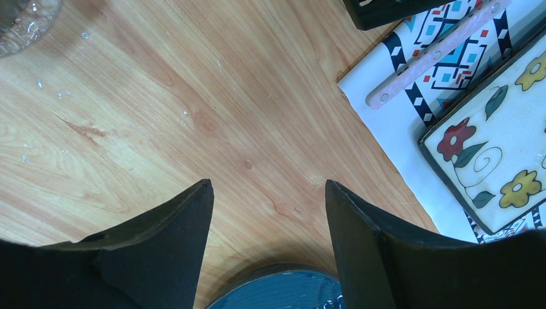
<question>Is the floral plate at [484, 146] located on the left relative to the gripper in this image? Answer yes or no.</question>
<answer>no</answer>
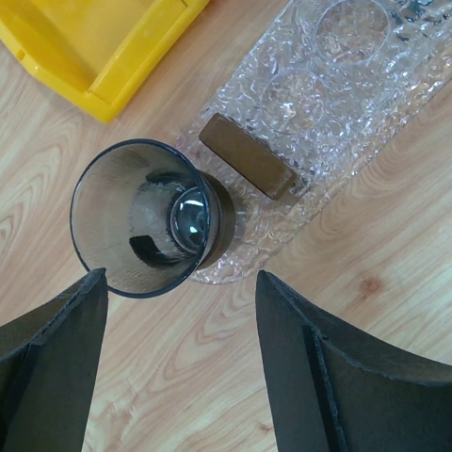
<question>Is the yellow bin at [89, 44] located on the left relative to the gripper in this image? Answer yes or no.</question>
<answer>yes</answer>
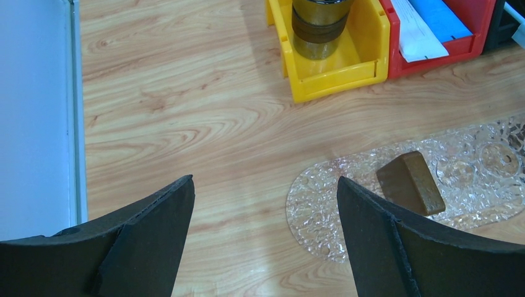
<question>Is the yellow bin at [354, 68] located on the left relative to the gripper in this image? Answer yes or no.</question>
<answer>no</answer>
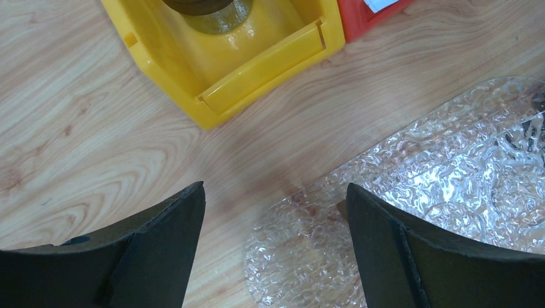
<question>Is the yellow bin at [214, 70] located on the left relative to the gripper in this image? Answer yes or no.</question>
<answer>yes</answer>
